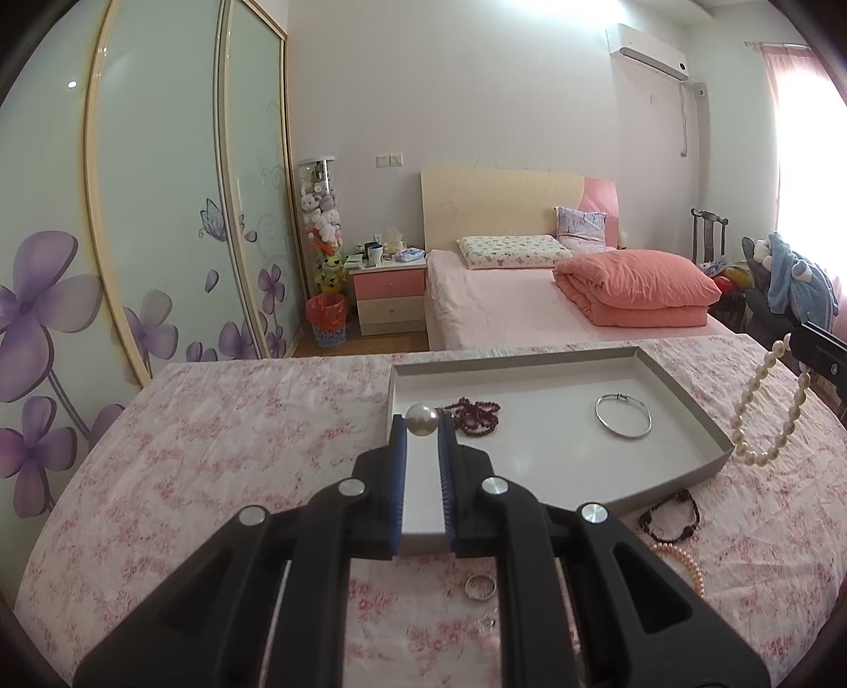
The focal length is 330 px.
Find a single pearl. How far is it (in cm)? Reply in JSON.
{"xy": [422, 420], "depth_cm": 12.9}
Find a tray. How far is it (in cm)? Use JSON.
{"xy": [683, 418], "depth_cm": 27.3}
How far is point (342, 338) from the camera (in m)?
2.03
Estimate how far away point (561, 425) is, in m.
0.30
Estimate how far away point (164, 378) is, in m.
0.41
